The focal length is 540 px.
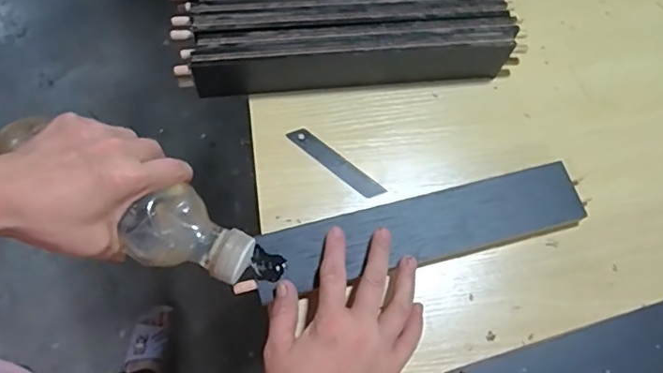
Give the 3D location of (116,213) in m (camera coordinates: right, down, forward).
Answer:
(-0.152, 0.019, 0.377)

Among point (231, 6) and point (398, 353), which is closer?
point (398, 353)

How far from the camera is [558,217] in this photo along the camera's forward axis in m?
0.48

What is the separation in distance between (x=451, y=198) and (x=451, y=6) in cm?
17.6

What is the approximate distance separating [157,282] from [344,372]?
3.343 feet

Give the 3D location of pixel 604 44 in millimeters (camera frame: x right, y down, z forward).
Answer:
(277, -144, 561)

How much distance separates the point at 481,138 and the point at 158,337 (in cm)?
94.3

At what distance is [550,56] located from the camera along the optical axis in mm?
549

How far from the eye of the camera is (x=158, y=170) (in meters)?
0.38

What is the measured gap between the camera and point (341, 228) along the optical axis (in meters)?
0.45

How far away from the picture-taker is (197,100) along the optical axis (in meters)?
1.44

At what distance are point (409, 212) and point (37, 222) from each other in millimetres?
283

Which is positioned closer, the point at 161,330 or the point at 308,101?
the point at 308,101

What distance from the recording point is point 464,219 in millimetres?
465

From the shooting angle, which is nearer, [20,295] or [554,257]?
[554,257]

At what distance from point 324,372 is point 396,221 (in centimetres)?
14.0

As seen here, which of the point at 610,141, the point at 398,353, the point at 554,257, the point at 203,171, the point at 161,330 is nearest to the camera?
the point at 398,353

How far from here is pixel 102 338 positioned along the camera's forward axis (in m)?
1.24

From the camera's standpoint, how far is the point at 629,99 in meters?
0.54

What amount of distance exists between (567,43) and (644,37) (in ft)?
0.28

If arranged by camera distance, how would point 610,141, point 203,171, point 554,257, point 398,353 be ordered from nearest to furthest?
1. point 398,353
2. point 554,257
3. point 610,141
4. point 203,171

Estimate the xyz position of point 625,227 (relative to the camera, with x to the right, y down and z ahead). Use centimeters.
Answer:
(26.1, 3.6, 49.3)

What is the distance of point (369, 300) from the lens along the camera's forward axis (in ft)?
1.35
